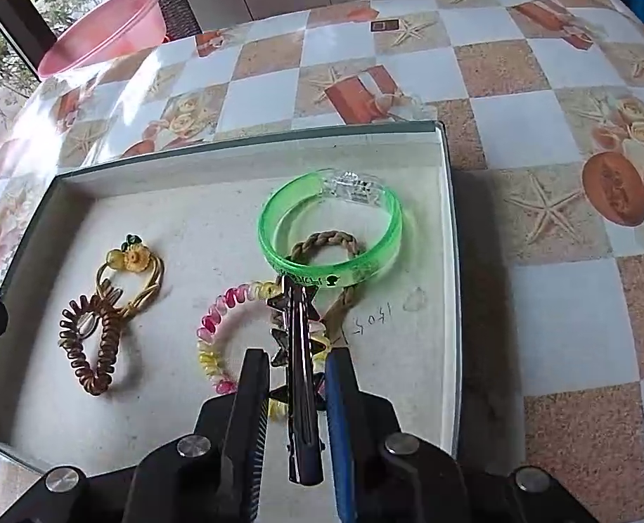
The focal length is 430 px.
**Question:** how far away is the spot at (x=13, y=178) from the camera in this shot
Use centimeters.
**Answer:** That's 36.7 cm.

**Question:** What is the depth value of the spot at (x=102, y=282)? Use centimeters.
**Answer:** That's 26.2 cm.

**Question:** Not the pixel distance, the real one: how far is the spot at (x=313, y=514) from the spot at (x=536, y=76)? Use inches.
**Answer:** Roughly 12.1 in in a straight line.

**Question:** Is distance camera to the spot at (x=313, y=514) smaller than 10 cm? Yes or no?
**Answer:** No

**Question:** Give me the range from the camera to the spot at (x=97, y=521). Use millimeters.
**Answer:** The camera is 60 mm from the spot at (x=97, y=521).

